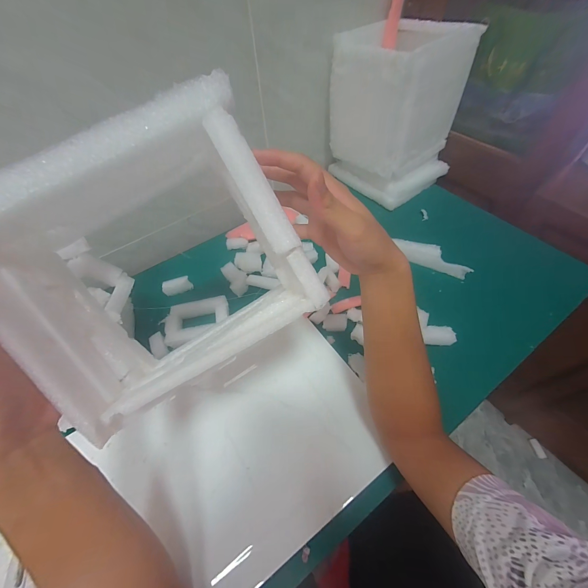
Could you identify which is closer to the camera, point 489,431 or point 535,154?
point 535,154

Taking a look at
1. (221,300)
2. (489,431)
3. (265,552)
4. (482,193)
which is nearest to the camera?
(265,552)

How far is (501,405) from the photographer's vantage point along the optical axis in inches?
42.40

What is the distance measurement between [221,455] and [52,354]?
0.27 m

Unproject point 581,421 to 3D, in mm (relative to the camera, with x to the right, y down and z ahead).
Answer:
(891, 395, 841)

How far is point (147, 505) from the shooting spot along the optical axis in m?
0.36

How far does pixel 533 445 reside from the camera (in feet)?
3.36

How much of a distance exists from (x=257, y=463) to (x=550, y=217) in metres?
0.78

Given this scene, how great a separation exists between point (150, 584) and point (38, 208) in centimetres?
33.8

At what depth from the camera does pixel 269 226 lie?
19.8cm

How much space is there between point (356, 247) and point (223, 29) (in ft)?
1.64

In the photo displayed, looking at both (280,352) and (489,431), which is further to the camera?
(489,431)

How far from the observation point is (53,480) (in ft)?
0.66

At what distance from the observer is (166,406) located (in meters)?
0.42

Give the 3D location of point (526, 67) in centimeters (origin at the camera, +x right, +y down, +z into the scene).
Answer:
(49.8, -48.5, 58.2)

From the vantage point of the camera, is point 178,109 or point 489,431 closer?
point 178,109

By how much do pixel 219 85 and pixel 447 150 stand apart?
0.79 meters

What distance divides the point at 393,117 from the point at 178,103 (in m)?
0.51

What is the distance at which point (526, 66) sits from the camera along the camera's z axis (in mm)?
582

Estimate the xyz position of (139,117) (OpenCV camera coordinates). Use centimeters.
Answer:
(-10.2, -11.7, 17.9)

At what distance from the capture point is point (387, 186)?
659 mm

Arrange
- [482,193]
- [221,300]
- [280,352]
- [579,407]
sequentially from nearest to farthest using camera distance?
[280,352], [221,300], [482,193], [579,407]

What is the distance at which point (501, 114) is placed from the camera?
0.67 metres
